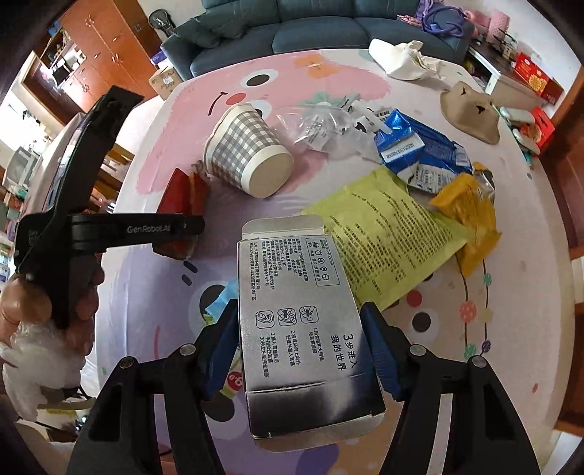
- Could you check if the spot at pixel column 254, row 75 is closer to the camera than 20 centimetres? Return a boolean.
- False
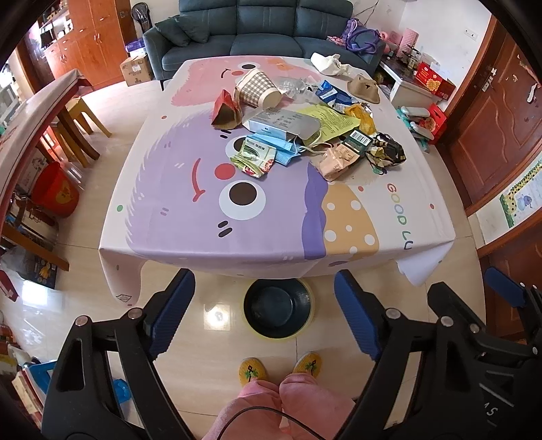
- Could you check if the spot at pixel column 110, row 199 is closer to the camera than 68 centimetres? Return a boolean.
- False
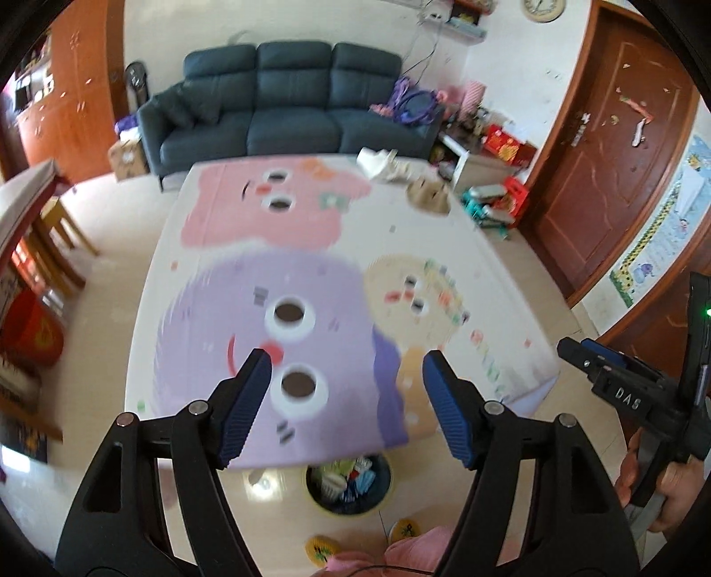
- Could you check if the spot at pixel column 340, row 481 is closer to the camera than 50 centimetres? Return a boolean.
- False
